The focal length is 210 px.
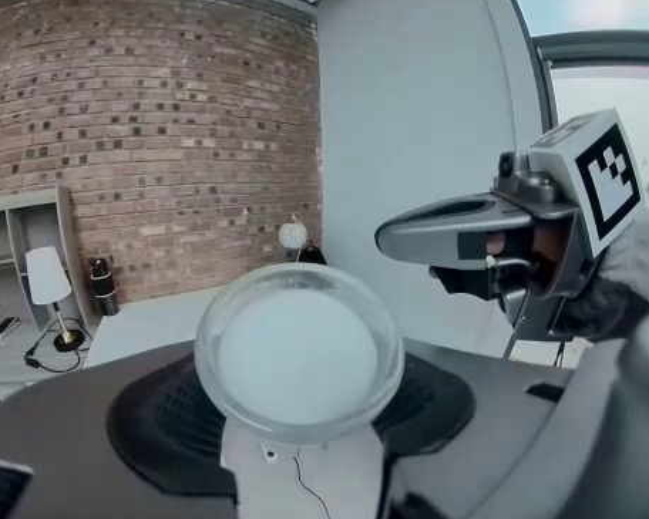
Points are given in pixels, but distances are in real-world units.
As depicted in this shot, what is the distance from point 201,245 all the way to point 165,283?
26.6cm

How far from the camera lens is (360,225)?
4.042ft

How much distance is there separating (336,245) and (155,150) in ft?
3.73

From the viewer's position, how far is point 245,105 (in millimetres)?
907

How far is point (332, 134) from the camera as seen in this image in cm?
121.2

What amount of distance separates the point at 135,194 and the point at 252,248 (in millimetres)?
658

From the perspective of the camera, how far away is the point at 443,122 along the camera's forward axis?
0.79 meters

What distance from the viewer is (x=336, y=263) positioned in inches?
55.74

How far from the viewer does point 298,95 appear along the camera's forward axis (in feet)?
3.55

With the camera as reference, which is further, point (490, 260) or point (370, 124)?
point (370, 124)

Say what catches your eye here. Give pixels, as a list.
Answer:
- cup (298,349)

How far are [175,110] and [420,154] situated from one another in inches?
45.98

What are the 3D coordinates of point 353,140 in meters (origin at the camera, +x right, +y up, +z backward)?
(0.183, 0.681, -1.126)

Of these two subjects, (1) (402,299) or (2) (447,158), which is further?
(1) (402,299)

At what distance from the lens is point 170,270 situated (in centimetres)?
89.1

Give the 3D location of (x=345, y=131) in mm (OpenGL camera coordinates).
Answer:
(140, 753, -1145)

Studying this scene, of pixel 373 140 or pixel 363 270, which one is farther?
pixel 363 270

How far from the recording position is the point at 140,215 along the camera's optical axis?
2.425 feet
